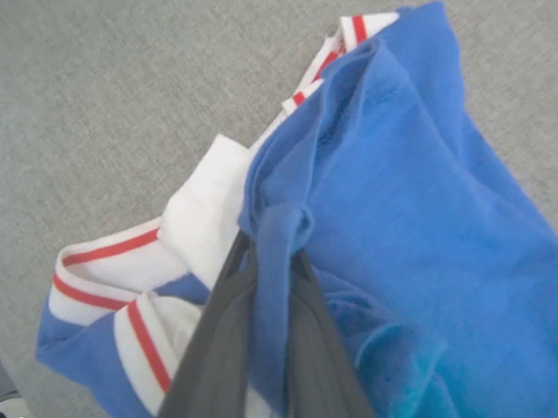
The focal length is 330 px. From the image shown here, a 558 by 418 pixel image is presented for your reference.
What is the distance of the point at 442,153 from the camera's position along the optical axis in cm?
12.5

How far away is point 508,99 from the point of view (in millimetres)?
147

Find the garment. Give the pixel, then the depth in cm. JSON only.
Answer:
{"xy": [412, 227], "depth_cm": 12.3}

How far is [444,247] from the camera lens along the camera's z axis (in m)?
0.123

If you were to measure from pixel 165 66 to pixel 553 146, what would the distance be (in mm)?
173

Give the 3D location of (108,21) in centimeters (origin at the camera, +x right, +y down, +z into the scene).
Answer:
(-8.4, -9.3, 15.0)

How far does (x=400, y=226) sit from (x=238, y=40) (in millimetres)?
106

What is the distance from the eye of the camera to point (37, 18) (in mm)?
151

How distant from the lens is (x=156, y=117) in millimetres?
143

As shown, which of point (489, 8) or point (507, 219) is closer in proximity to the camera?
point (507, 219)

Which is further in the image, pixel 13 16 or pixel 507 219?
pixel 13 16

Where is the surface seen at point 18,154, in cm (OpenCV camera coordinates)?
(-12.3, -2.6, 14.2)

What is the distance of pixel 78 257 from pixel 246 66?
0.108m

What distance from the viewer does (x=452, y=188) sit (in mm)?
124

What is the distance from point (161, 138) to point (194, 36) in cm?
5.0

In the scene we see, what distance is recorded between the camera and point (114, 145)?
5.58 inches

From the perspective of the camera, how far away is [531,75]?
0.150 m
